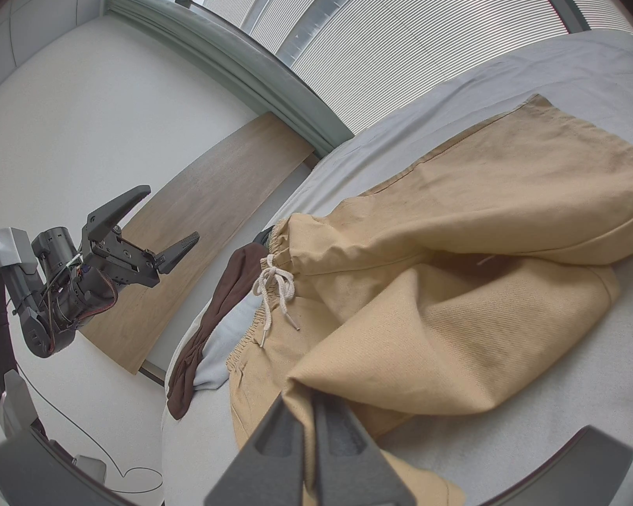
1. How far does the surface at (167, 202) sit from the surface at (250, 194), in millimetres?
387
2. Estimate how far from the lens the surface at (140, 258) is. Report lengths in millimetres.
201
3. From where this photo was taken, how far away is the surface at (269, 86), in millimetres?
939
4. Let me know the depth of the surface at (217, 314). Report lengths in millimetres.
388
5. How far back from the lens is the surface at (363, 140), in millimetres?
743
